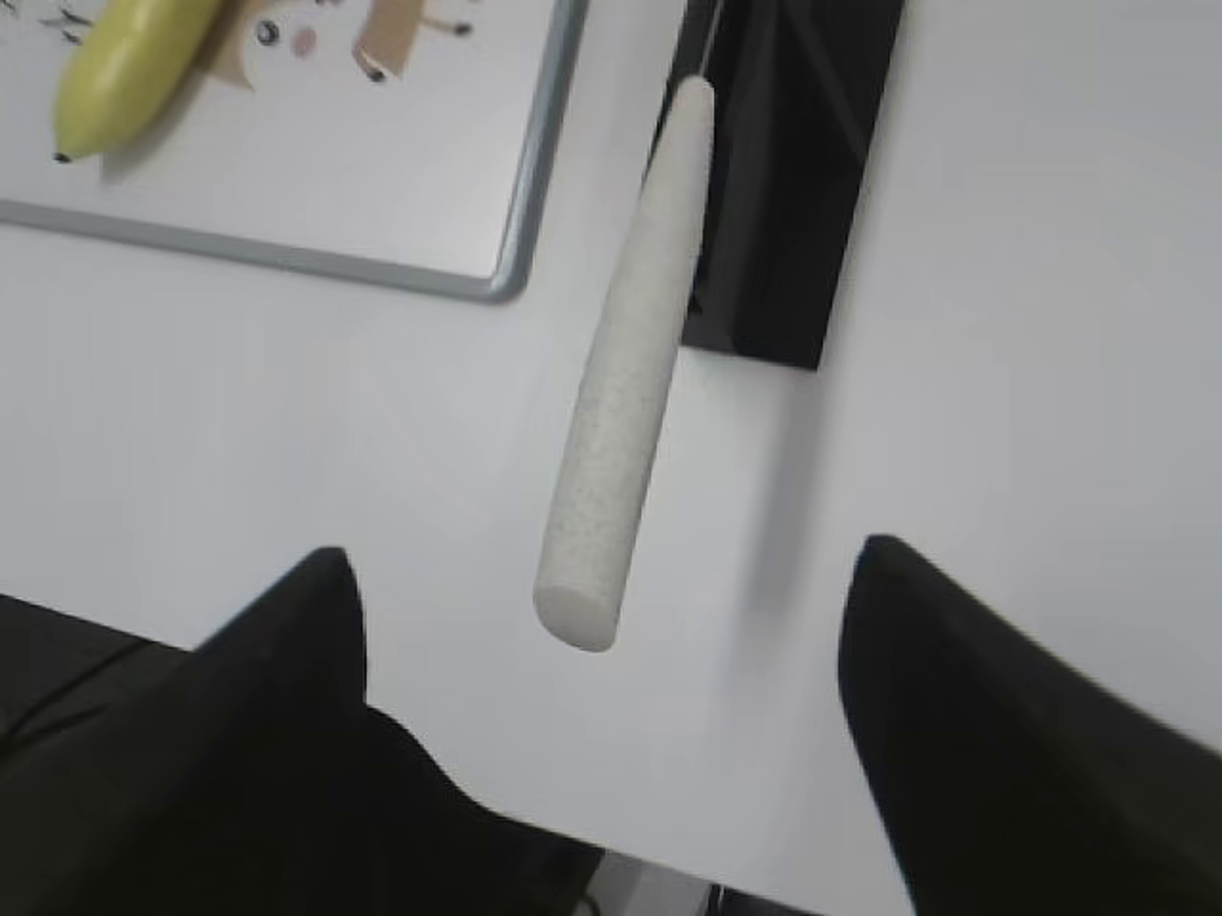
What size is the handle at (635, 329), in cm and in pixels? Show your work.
Physical size ≈ 13.1 cm
Edges: (567, 642), (691, 77)
Size in pixels = sqrt((691 - 567)^2 + (642 - 77)^2) = 578 px
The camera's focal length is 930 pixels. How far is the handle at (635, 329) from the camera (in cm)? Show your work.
Depth = focal length * physical size / size in pixels = 930 * 13.1 / 578 = 21.1 cm
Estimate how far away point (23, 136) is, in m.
0.405
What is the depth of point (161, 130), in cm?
39.1
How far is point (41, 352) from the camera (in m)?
0.398
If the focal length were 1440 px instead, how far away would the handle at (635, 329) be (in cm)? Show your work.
Depth = focal length * physical size / size in pixels = 1440 * 13.1 / 578 = 32.6 cm
